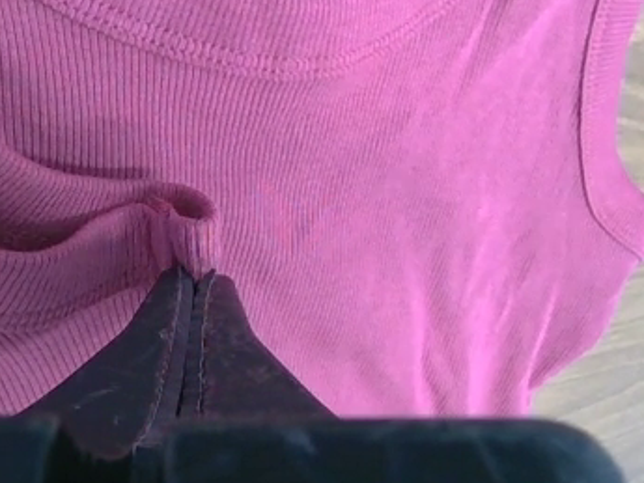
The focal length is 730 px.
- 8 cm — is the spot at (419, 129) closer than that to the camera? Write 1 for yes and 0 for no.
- 0
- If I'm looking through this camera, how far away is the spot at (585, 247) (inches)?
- 10.7 in
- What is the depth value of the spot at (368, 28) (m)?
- 0.172 m
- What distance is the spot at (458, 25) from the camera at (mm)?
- 192 mm
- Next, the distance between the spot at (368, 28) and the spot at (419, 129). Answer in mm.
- 38 mm
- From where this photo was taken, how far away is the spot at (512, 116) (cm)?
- 22.3 cm
